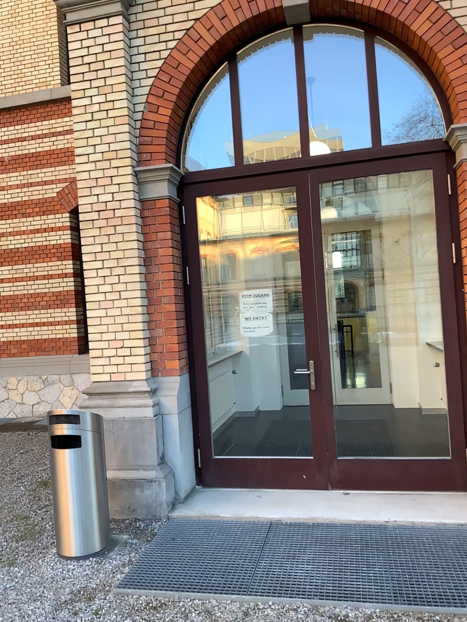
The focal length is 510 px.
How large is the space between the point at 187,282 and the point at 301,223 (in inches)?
44.3

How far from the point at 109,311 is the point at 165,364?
665mm

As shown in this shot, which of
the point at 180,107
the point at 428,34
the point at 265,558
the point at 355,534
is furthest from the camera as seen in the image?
the point at 180,107

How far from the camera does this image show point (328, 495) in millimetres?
4207

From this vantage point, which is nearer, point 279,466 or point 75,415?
point 75,415

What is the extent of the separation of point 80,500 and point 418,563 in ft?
7.27

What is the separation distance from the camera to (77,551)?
348 centimetres

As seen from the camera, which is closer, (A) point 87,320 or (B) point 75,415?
(B) point 75,415

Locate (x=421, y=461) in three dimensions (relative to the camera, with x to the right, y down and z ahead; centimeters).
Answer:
(154, 129, 421)

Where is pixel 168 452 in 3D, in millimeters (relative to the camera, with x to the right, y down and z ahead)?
(-541, 1238, 4309)

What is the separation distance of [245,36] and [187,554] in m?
4.09

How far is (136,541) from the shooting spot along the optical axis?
368 cm

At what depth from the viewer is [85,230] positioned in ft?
14.7

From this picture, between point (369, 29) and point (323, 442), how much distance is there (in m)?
3.42

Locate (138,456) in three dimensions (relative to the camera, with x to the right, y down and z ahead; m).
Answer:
(-0.78, 1.27, 4.27)

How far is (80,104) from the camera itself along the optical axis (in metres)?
4.46

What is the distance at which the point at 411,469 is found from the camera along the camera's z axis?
4203mm

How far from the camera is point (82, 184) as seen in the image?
14.7 ft

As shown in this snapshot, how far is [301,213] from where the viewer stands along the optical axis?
14.5 ft

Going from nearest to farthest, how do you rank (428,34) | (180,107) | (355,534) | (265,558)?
(265,558)
(355,534)
(428,34)
(180,107)

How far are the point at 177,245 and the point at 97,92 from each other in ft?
4.83

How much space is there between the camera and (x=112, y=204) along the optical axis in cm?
440
